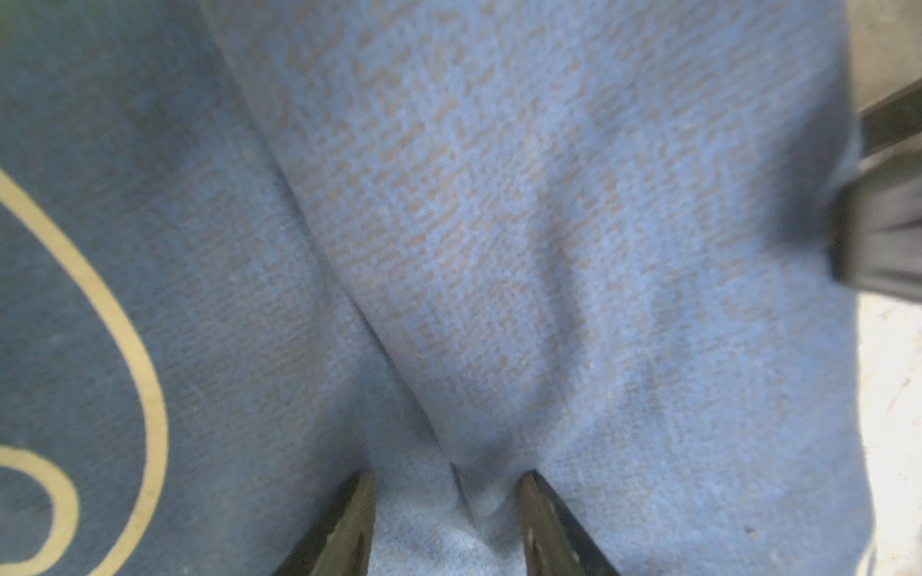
Prompt: Straight-line distance, gripper fingertips to the cloth @ (433, 243)? Use cm. Round it.
Response: 7 cm

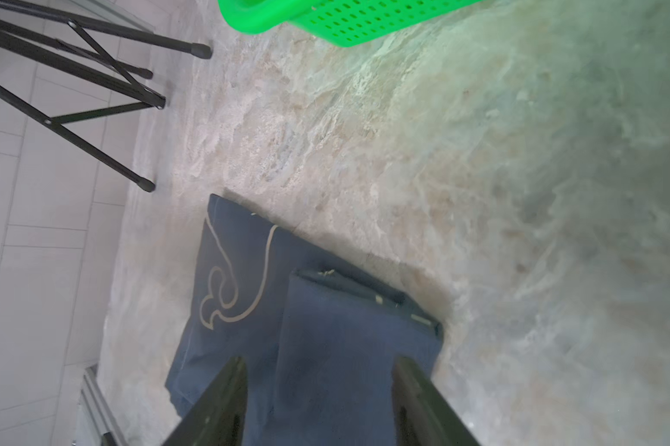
Prompt: Straight-line distance, gripper fingertips to the cloth @ (252, 255)? Use cm. Round it.
Response: 22 cm

